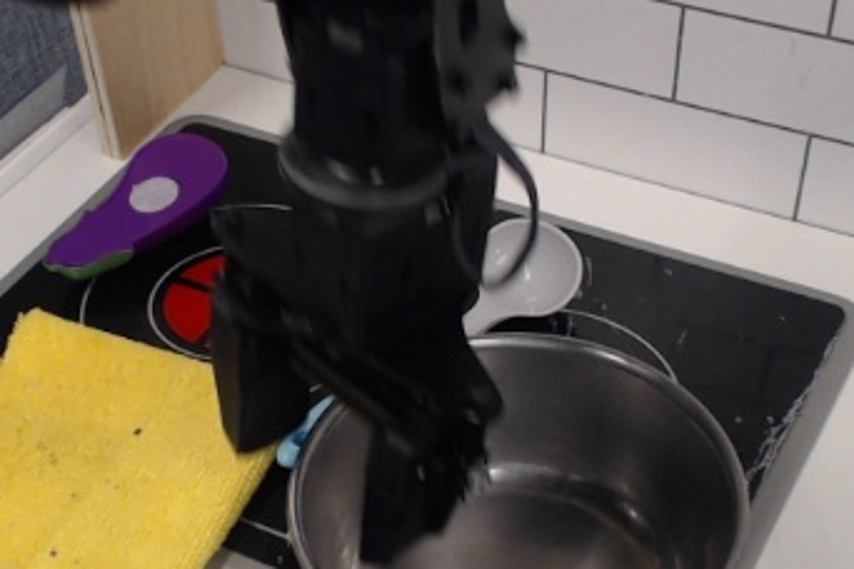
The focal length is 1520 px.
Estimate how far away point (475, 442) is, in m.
0.372
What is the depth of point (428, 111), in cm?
34.0
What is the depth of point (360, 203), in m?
0.341
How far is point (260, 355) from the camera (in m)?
0.419
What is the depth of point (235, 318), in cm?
40.2
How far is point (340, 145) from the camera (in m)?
0.343
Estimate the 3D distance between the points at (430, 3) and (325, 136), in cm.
4.6
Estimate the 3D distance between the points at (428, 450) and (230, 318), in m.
0.070
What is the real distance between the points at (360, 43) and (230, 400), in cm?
13.2
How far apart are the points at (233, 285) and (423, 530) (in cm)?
8.4
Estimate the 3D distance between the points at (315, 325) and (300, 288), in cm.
1.0
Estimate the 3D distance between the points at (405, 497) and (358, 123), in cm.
9.6
